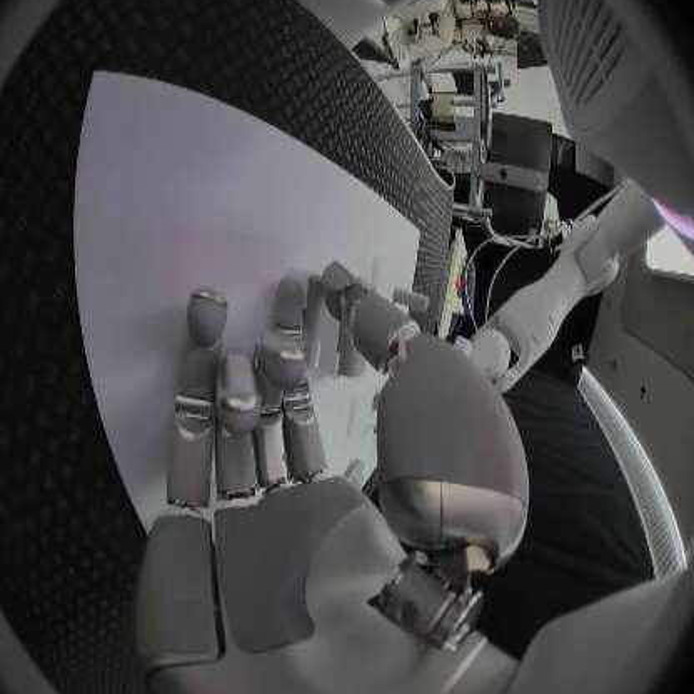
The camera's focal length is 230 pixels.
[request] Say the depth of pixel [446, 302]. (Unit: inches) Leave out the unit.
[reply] 47.0
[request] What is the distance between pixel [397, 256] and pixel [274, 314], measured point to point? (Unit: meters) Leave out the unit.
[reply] 0.198
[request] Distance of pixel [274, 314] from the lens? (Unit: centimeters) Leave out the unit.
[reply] 13.4
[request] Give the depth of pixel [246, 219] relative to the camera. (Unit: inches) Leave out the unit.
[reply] 4.0
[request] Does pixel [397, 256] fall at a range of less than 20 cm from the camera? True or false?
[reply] false
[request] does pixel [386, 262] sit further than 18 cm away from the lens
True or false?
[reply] true
